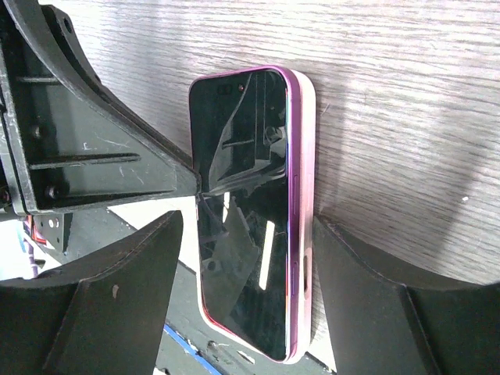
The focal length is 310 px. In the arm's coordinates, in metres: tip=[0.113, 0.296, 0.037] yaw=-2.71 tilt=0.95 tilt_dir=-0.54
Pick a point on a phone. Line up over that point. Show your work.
Phone: at (242, 219)
Spot straight below the gripper: (246, 223)
Gap right in the image ≈ -0.002 m
Gap up in the image ≈ 0.002 m
Image right, in the arm's axes = (cos(yaw), sin(yaw)) = (cos(-2.71), sin(-2.71)) = (-0.908, -0.418)
Image up, in the arm's axes = (-sin(yaw), cos(yaw)) = (0.418, -0.908)
Move = gap right × image right + gap up × image up = -0.002 × (-0.908, -0.418) + 0.002 × (0.418, -0.908) = (0.003, -0.001) m
New position = tip + move = (0.113, 0.296) + (0.003, -0.001) = (0.116, 0.295) m
Length of the move = √(0.003² + (-0.001)²) = 0.003 m
Lined up already (within 0.02 m)? 0.003 < 0.02, so yes
